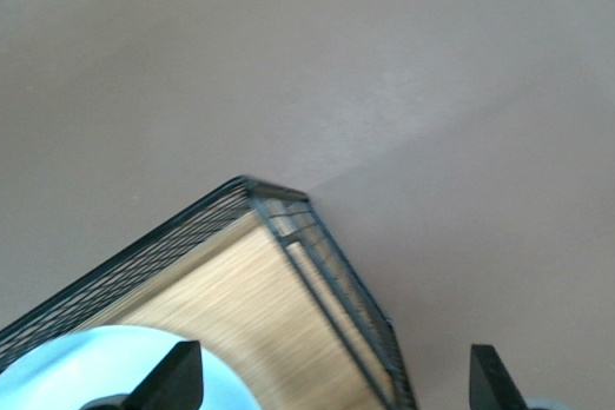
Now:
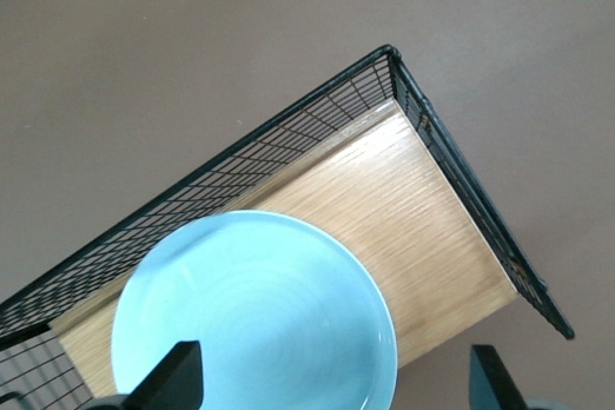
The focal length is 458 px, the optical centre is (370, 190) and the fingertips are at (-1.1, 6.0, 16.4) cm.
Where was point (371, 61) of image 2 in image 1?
[227, 191]
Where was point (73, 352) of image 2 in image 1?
out of view
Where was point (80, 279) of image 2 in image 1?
out of view
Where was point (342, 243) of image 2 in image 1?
[218, 353]
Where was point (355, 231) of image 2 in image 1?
[237, 337]
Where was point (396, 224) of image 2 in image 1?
[279, 329]
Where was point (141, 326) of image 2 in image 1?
out of view
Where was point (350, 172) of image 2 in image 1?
[229, 277]
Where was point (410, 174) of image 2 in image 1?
[290, 279]
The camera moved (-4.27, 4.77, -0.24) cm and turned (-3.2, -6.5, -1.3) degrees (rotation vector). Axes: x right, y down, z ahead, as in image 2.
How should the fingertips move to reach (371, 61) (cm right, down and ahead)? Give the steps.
In image 1: (227, 191)
Lens distortion: small
Without the rotation = (227, 191) rotated by (3.2, 6.5, 1.3) degrees = (282, 163)
Parallax in y = 163 - 61 = 102 px
Pixels from centre = 163 - 190 = -27 px
Depth = (focal length * move down - pixels from centre * move ahead) / parallax = (458 * 4.77 - (-27) * (-0.24)) / 102 = (2184.66 - 6.48) / 102 = 2178.18 / 102 = 21.4 cm
Right of the camera = (x - centre x) * depth / focal length = (371 - 370) * 21.4 / 458 = 0.0 cm
Down from the camera = (y - centre y) * depth / focal length = (61 - 190) * 21.4 / 458 = -6.0 cm
Offset = (right, down, depth) - fingertips = (0.0, -6.0, 21.4) - (-1.1, 6.0, 16.4) = (1.1, -12.0, 5.0) cm
Would the fingertips close on that exact spot? no
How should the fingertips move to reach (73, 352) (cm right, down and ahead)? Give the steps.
In image 1: out of view, so can't triangulate
Estimated depth ~ 31.1 cm
Right of the camera ~ -20.5 cm
Down from the camera ~ 11.2 cm
Offset = (right, down, depth) - fingertips = (-20.5, 11.2, 31.1) - (-1.1, 6.0, 16.4) = (-19.4, 5.2, 14.7) cm
Would the fingertips close on that exact spot? no
